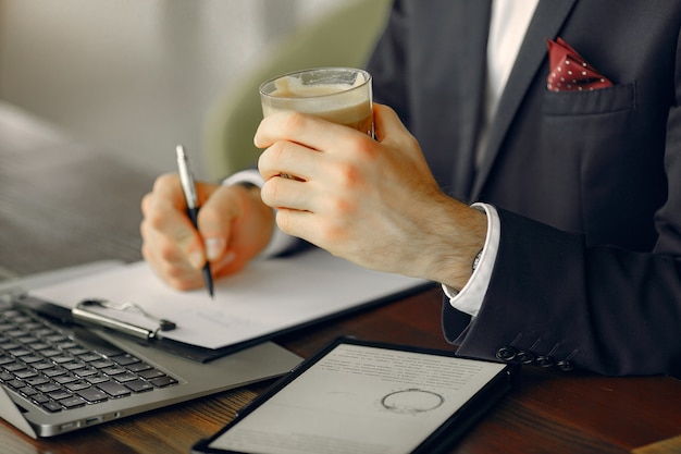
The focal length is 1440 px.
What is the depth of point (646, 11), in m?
1.127
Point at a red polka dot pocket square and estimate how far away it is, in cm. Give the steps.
Pixel: (571, 70)
Edges: (548, 53), (606, 87)
Size in the image = sqrt((606 - 548)^2 + (87 - 53)^2) = 67 px
Physical size: about 5.4 cm
Depth = focal length * physical size / size in the image = 1440 * 5.4 / 67 = 116.1 cm
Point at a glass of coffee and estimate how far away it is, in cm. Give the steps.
Pixel: (323, 96)
Edges: (260, 88), (371, 101)
Size in the image = sqrt((371 - 260)^2 + (101 - 88)^2) = 112 px
Physical size: about 7.7 cm
Depth = focal length * physical size / size in the image = 1440 * 7.7 / 112 = 99.0 cm
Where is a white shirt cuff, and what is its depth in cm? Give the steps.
Pixel: (482, 269)
Edges: (463, 311), (495, 209)
Size in the image = sqrt((495 - 463)^2 + (311 - 209)^2) = 107 px
Physical size: about 7.5 cm
Depth = focal length * physical size / size in the image = 1440 * 7.5 / 107 = 100.9 cm
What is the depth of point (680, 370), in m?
0.995
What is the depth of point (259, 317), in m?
1.104
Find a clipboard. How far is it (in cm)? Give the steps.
Pixel: (232, 304)
Edges: (20, 301), (434, 284)
Size in the image = sqrt((434 - 20)^2 + (301 - 284)^2) = 414 px
Physical size: about 33.1 cm
Depth = focal length * physical size / size in the image = 1440 * 33.1 / 414 = 115.1 cm
